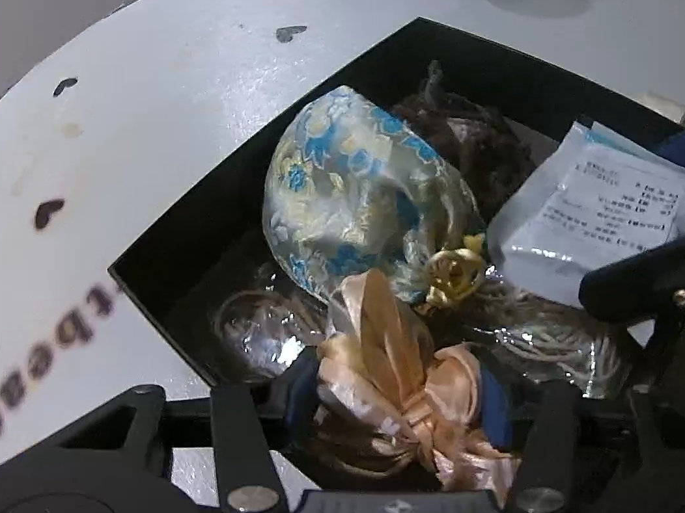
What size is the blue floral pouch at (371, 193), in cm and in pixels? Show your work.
Real span ≈ 6.9 cm
Edge pixels: (296, 282), (420, 137)
Span in the image = sqrt((420 - 296)^2 + (282 - 137)^2) = 191 px
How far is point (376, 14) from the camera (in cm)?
37.6
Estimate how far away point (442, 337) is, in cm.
17.0
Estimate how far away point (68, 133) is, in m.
0.321
